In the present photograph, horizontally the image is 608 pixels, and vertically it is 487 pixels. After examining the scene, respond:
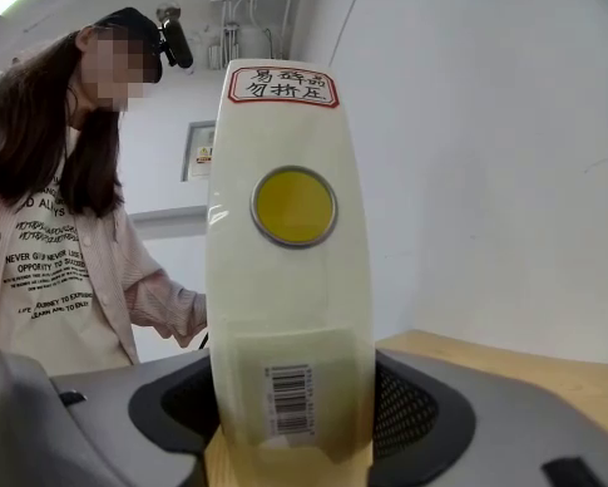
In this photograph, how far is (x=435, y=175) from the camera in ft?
1.389

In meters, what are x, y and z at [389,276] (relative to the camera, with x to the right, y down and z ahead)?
(0.295, 0.113, 0.618)

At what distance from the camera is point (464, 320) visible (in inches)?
13.97

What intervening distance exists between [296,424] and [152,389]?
64 mm

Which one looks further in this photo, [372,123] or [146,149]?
[146,149]

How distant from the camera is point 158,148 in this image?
108.0cm

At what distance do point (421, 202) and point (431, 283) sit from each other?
0.222 metres

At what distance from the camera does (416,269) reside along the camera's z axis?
50.5 cm

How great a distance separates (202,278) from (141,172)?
887mm

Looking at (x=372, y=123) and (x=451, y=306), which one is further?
(x=372, y=123)

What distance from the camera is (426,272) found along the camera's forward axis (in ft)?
1.549

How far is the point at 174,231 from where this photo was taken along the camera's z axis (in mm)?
1082

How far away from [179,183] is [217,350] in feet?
4.400

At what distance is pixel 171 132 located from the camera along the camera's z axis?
111.4cm

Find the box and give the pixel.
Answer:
[287, 304]

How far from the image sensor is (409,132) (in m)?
0.483

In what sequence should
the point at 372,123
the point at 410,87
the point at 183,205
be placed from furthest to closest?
the point at 183,205 → the point at 372,123 → the point at 410,87

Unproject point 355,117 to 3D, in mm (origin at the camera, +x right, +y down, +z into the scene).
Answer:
(227, -550, 730)
